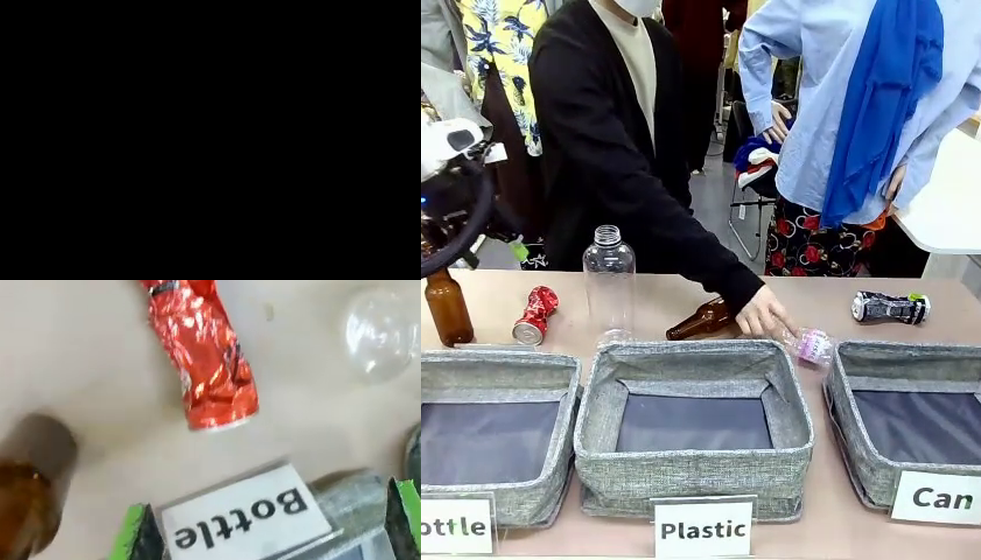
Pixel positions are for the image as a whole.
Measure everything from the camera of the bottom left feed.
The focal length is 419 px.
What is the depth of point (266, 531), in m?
0.281
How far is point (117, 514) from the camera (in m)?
0.304
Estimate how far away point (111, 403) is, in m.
0.291
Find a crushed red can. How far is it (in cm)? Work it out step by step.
Position in the image: (199, 334)
Edges: (162, 344), (230, 323)
Size in the image = √((230 − 162)² + (344 − 323)²) = 71 px
True size ≈ 4.7 cm
Distance from the camera = focal length × true size / size in the image = 419 × 4.7 / 71 = 27.7 cm
